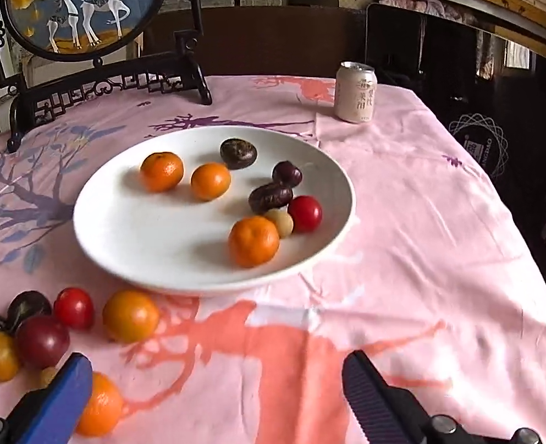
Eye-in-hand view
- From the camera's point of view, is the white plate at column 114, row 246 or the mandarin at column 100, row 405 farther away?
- The white plate
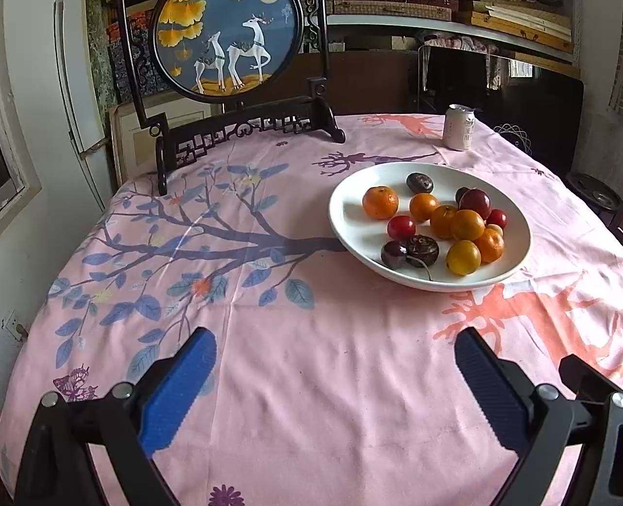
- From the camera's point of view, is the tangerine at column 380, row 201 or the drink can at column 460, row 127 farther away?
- The drink can
